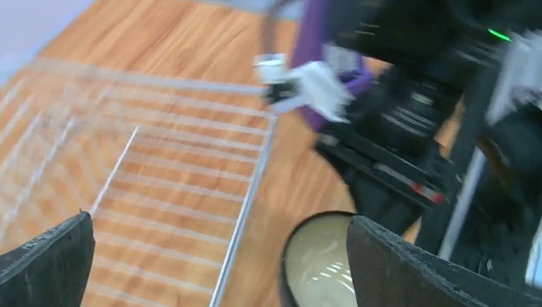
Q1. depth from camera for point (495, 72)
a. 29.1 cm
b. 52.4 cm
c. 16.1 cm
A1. a

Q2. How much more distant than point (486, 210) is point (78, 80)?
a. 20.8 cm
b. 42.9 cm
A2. a

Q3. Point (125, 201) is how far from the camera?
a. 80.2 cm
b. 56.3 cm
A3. b

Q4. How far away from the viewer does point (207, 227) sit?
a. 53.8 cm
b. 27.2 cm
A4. a

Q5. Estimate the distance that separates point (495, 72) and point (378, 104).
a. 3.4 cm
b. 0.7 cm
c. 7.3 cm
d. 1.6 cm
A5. c

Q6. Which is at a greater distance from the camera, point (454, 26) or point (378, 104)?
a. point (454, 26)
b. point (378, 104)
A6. b

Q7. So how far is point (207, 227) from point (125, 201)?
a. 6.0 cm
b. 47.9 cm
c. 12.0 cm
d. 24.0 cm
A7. c

